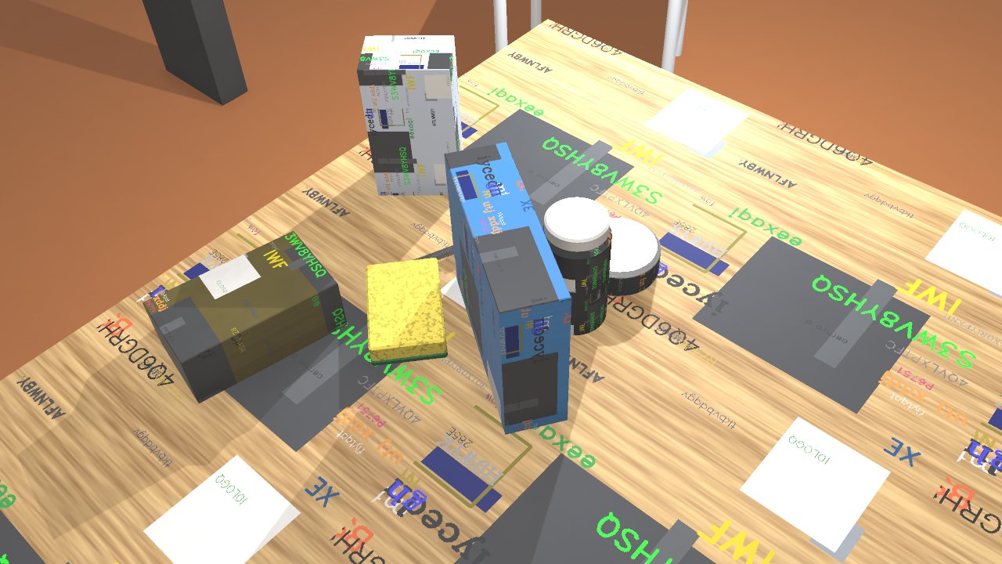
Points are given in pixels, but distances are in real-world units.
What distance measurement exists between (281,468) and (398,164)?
36.2 centimetres

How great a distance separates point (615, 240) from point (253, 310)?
35.7cm

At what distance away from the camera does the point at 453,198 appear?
0.840 m

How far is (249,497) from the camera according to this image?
792 mm

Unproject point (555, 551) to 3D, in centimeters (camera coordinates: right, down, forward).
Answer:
(4.4, 21.6, 75.0)

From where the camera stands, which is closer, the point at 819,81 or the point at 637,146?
the point at 637,146

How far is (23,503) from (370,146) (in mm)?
472

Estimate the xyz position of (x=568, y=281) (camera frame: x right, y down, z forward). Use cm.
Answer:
(6.1, 0.0, 84.1)

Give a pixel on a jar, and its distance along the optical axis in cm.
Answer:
(582, 257), 81.9 cm

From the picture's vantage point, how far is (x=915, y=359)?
2.851 feet

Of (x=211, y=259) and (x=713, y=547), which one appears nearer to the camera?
(x=713, y=547)

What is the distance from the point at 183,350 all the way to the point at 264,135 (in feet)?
5.142

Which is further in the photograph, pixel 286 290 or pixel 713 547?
pixel 286 290

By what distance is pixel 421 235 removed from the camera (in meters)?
1.004

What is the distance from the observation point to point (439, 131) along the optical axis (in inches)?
38.59

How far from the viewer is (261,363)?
0.879 meters

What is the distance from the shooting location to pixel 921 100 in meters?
2.315

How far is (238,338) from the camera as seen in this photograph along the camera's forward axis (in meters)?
0.841
